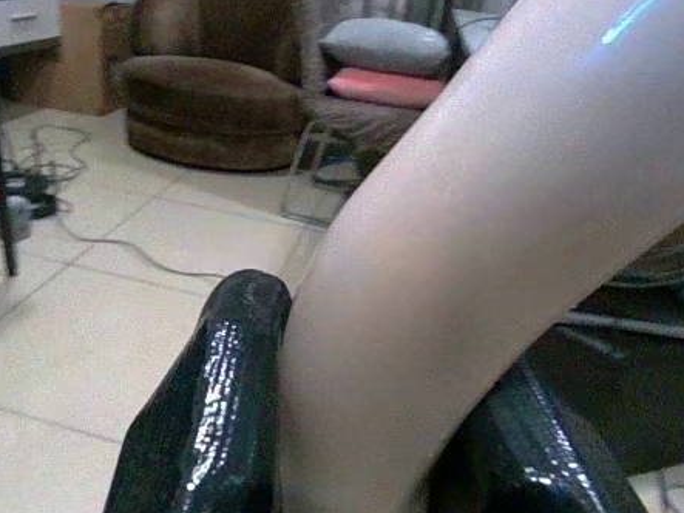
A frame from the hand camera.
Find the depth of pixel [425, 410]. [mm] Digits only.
67
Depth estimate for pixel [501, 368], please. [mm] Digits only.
68
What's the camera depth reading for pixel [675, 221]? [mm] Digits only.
66
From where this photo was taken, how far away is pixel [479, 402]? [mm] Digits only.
67
